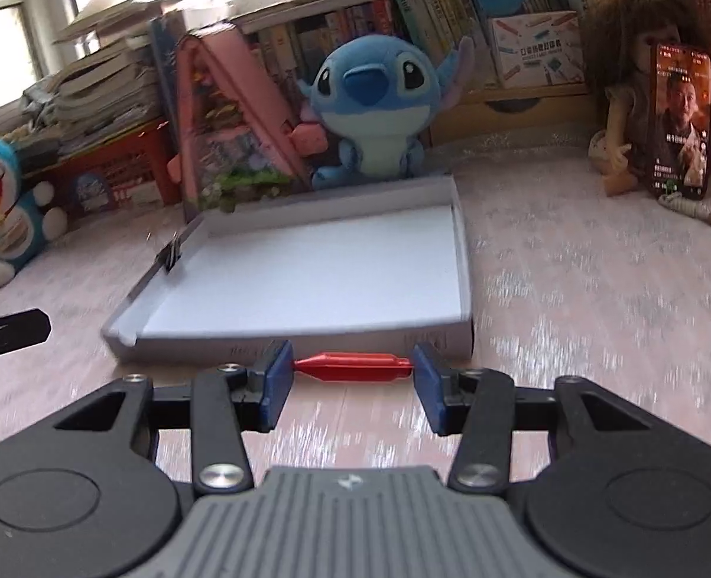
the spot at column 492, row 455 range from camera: 0.065 m
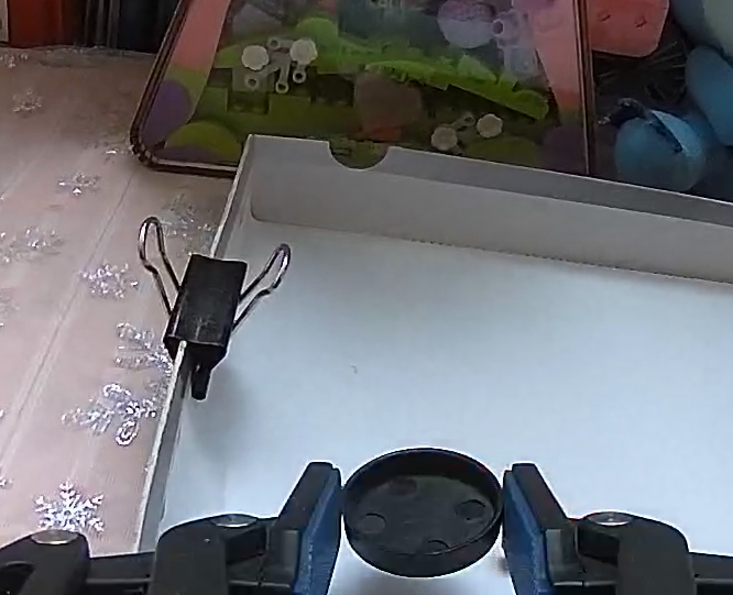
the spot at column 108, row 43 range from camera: 0.377 m
